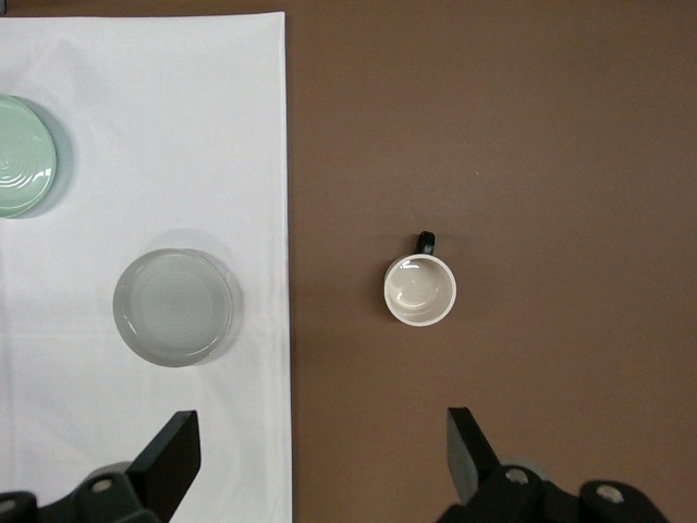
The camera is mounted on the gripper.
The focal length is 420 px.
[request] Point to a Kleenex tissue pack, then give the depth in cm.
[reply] no Kleenex tissue pack in this image
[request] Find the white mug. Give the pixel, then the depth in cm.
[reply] (418, 291), 63.8cm
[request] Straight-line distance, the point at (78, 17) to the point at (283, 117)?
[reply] 34.5cm
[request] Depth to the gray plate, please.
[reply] 65.0cm
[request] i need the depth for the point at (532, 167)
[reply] 62.2cm
